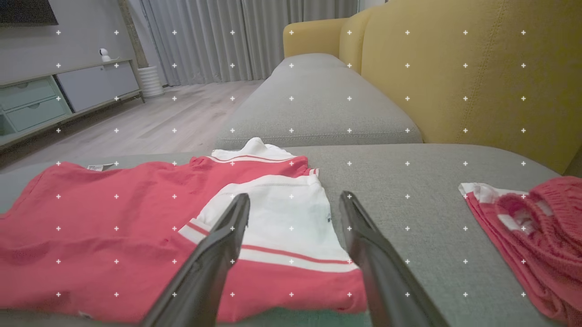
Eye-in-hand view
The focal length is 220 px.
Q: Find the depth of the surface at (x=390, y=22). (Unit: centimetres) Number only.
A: 84.5
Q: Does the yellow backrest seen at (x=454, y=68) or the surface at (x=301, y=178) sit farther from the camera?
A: yellow backrest seen at (x=454, y=68)
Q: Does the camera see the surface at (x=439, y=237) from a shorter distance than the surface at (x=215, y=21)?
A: yes
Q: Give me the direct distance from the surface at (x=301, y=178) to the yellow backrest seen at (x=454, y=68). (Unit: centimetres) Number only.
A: 46.3
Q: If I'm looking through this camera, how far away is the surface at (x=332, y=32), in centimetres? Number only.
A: 228.4
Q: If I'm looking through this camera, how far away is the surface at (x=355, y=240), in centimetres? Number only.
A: 8.4
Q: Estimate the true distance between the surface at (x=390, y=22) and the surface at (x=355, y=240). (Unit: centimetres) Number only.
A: 105.4
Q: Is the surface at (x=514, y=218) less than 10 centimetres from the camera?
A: no
